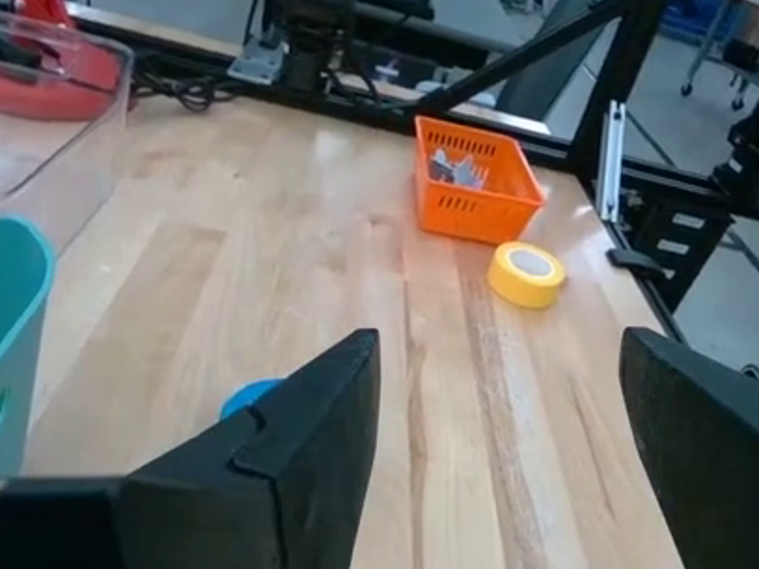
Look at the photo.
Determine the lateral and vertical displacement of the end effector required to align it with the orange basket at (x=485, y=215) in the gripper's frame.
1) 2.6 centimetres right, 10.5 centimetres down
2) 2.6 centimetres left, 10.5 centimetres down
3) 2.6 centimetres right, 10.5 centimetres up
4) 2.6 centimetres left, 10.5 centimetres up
1

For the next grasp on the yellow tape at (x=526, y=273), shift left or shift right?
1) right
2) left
1

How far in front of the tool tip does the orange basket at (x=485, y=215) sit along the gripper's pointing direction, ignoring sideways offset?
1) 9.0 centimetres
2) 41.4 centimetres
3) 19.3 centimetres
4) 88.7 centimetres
2

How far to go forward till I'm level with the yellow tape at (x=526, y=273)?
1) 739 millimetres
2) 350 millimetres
2

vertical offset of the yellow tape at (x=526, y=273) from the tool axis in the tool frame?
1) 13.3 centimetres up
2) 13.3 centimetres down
2

